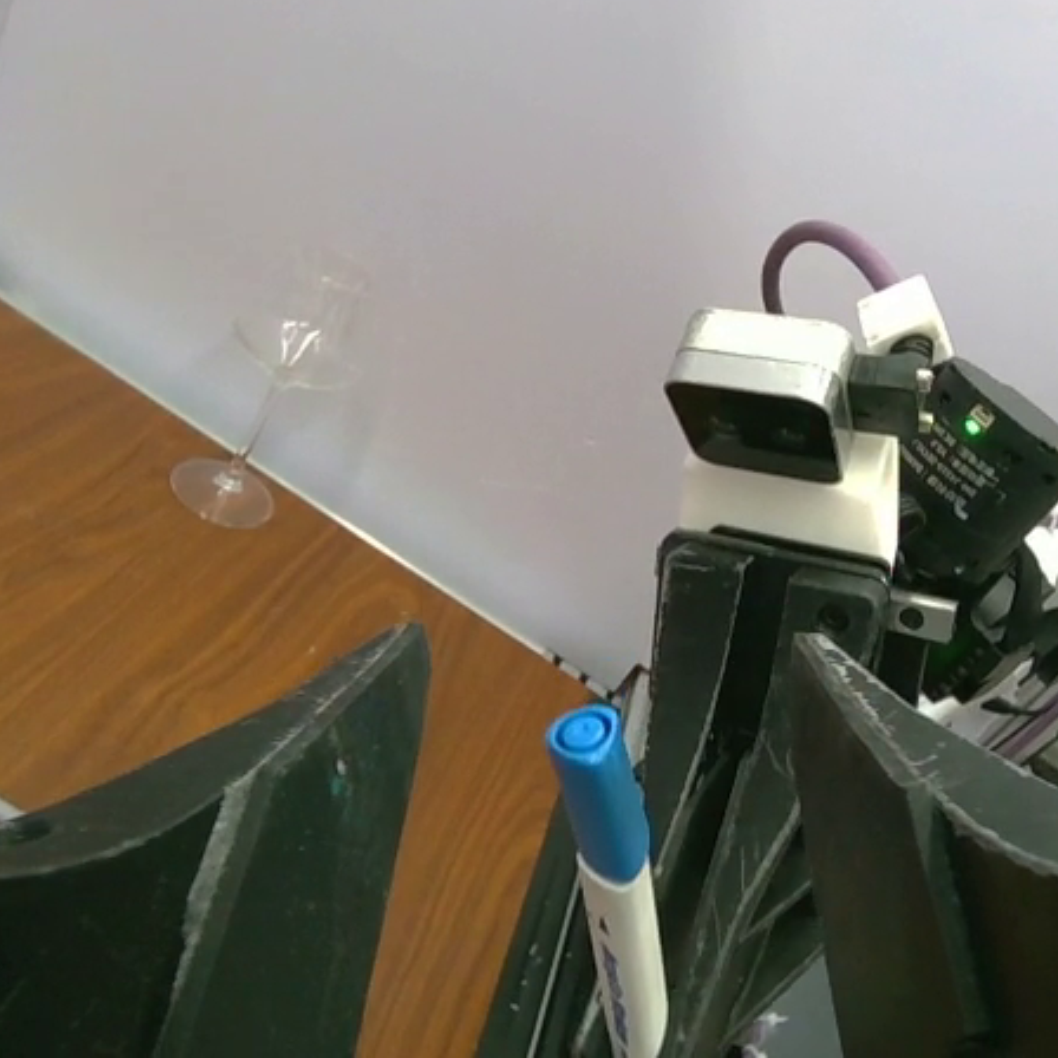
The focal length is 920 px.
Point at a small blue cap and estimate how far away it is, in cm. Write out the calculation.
Position in the image: (584, 740)
Endpoints: (564, 806), (637, 785)
Size in pixels = √((637 − 564)² + (806 − 785)²) = 76 px
Actual size ≈ 1.2 cm
Depth = focal length × actual size / size in pixels = 920 × 1.2 / 76 = 14.5 cm
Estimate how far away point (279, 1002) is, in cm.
9.0
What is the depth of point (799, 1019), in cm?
64.9
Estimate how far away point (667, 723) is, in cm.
22.7
